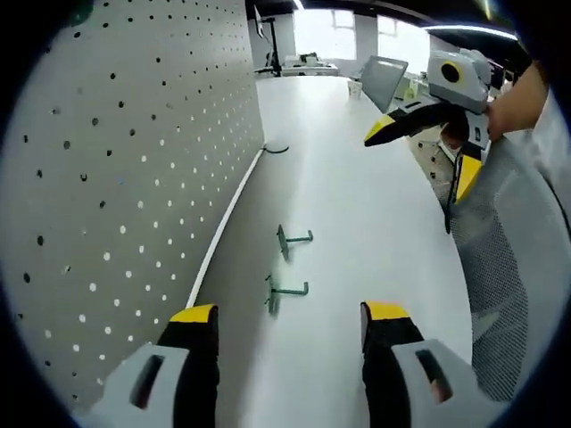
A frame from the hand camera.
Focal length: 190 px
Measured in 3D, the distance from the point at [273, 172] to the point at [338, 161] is 12.9 centimetres.
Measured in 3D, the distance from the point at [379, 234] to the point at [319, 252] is 8.8 centimetres.
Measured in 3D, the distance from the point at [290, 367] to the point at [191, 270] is 14.9 centimetres.
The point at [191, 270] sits 19.0 centimetres from the camera.
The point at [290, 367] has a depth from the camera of 13.9 centimetres.
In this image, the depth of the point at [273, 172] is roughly 34.0 centimetres.
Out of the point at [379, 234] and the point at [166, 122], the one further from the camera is the point at [379, 234].
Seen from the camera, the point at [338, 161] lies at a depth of 35.0 centimetres.
